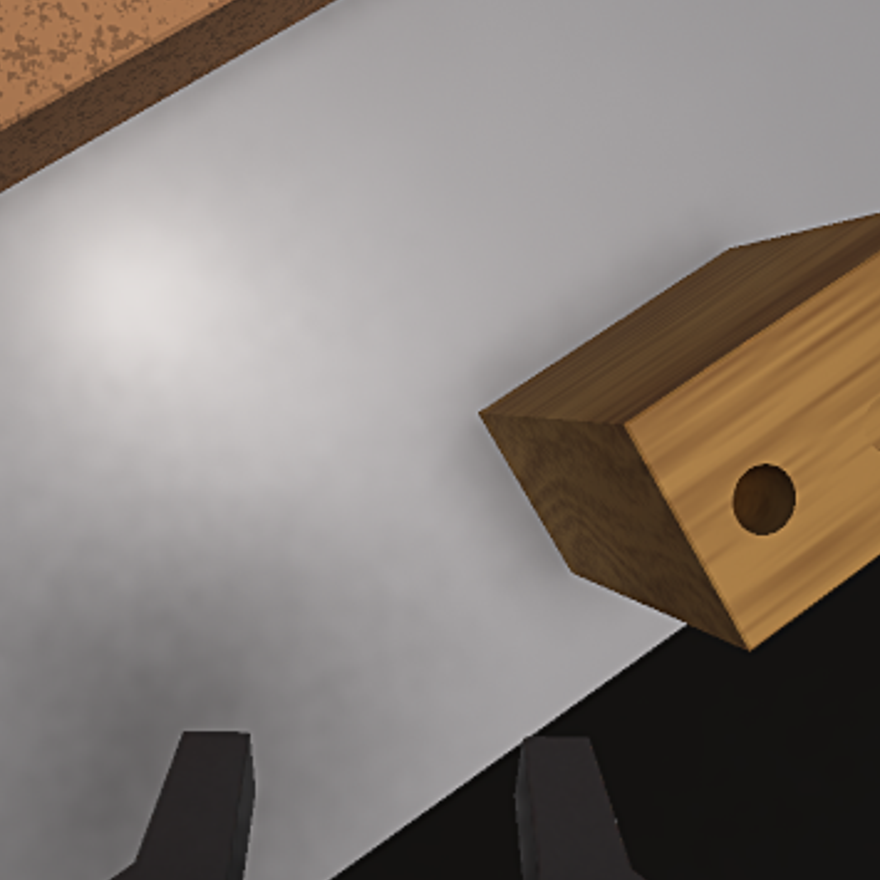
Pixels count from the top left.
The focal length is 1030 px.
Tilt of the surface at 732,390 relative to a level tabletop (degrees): 0
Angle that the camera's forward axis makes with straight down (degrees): 16
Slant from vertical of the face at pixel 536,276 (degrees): 90
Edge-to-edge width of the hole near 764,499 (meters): 0.012
